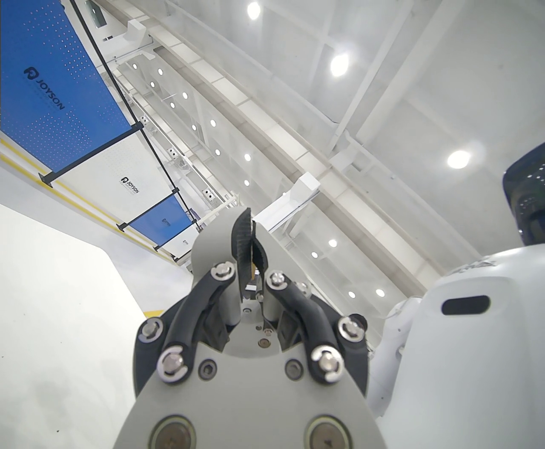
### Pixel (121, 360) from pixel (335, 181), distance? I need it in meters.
Somewhere around 4.527 m.

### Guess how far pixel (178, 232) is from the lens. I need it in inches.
That's 178.5 in.

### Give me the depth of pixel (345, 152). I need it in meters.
Approximately 3.934 m.

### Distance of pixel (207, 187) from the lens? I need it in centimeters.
The camera is 698.2 cm from pixel (207, 187).

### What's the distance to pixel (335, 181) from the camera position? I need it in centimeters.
The depth is 430.2 cm.

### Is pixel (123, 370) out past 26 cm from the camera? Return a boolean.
true

